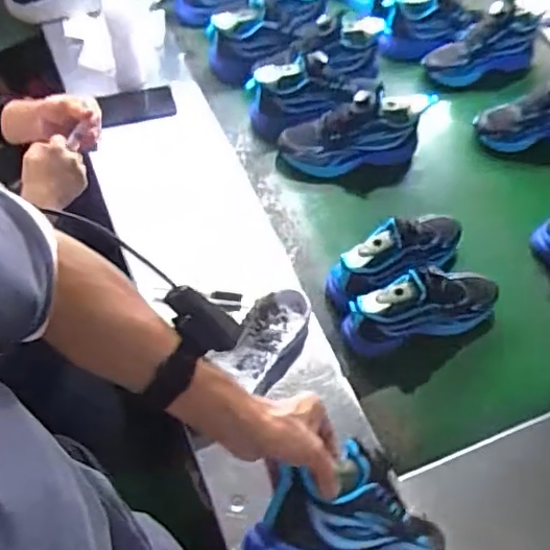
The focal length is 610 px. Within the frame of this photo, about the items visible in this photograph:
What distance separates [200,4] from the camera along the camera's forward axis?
53.72 inches

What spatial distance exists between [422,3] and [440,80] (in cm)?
16.5

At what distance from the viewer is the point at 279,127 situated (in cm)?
115.1

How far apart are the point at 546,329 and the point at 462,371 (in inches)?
8.27

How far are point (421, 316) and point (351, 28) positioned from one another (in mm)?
612

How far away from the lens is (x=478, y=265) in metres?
1.09

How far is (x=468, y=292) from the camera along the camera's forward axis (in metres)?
0.94

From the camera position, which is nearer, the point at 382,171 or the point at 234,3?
the point at 382,171

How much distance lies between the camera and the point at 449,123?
3.943ft

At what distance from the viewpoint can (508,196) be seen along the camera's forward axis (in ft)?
3.68

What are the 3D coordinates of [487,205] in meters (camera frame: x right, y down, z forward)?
(0.387, -0.126, 1.119)

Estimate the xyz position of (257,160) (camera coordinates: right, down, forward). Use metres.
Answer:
(-0.033, -0.214, 1.161)

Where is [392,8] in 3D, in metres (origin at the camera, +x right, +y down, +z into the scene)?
(0.248, -0.559, 1.317)

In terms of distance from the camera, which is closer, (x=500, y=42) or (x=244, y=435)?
(x=244, y=435)

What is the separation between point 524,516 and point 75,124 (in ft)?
2.84

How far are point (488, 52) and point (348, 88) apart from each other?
0.33 metres

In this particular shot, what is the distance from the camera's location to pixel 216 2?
4.442 feet

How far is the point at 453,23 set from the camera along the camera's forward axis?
1.31m

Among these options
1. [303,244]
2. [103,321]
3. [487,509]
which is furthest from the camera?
[303,244]

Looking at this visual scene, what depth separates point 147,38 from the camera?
1.29m

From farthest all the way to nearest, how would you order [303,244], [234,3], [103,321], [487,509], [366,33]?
[234,3]
[366,33]
[303,244]
[487,509]
[103,321]

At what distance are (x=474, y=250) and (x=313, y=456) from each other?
674mm

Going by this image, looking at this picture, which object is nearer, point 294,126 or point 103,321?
point 103,321
